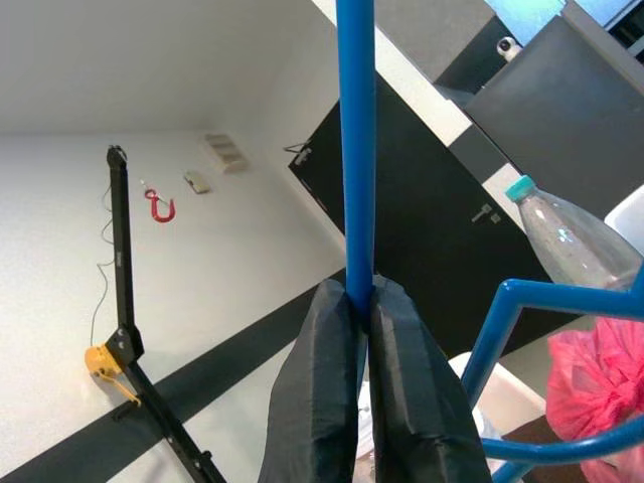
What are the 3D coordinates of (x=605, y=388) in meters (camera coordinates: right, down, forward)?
(0.190, 0.099, 0.276)

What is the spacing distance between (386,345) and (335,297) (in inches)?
0.69

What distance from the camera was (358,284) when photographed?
0.297 ft

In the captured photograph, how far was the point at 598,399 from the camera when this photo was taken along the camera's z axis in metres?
0.276

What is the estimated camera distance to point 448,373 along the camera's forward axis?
7.0 cm

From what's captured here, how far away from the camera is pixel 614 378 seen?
274mm

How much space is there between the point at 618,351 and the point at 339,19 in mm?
312

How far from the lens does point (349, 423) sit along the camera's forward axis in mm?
64

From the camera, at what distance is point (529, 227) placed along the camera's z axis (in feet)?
1.290

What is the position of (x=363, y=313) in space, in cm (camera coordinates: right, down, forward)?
(0.9, 1.6, 9.2)

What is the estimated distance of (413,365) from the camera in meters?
0.069

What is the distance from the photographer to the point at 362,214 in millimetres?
95

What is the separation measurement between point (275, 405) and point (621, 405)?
282 mm

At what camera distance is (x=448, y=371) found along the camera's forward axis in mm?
70

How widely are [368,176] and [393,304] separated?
1.05 inches

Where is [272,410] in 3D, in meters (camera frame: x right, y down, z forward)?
(-0.009, 0.030, 0.072)
